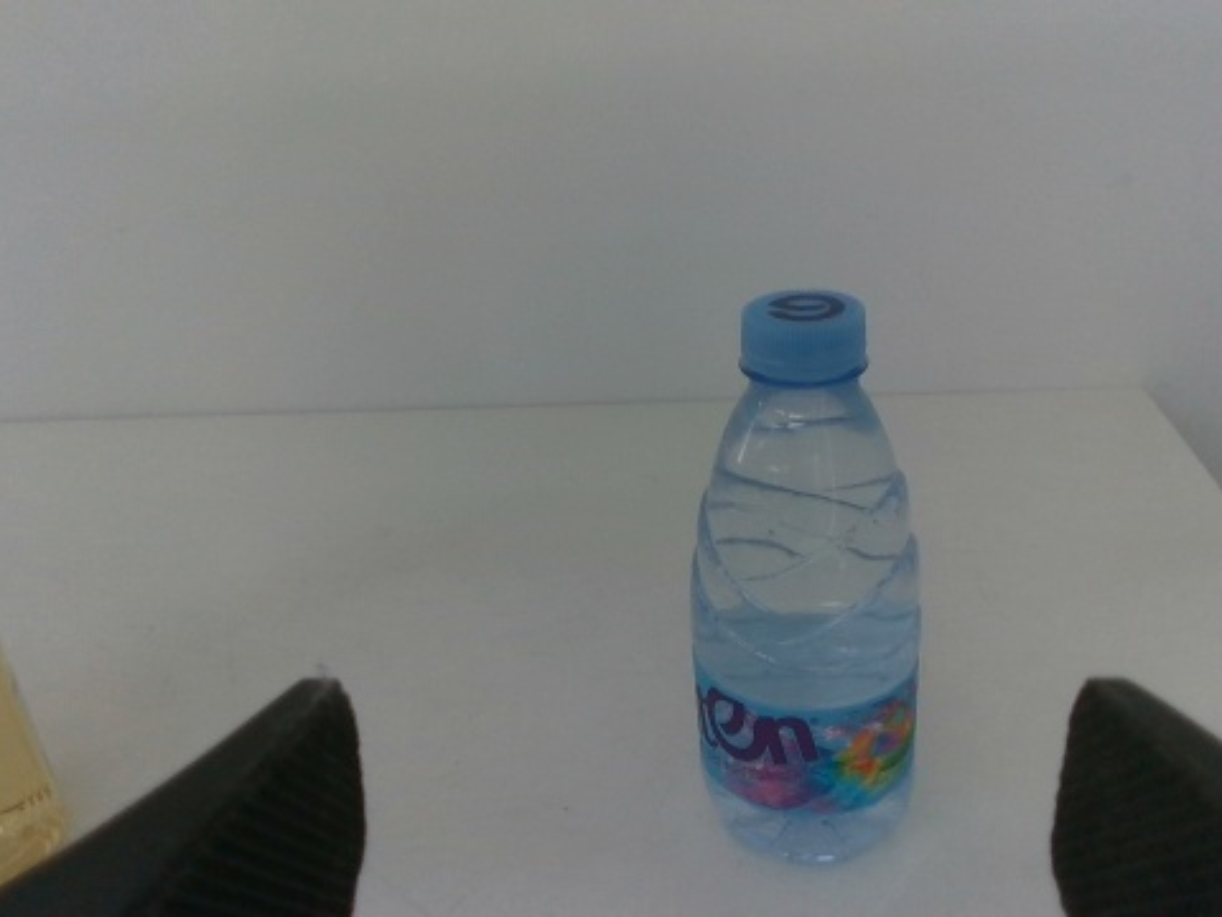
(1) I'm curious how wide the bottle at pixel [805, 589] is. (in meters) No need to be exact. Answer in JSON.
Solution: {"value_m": 0.06}
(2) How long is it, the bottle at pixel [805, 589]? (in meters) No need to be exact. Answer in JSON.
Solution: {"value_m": 0.16}
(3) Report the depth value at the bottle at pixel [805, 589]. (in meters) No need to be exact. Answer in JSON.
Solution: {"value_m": 0.30}
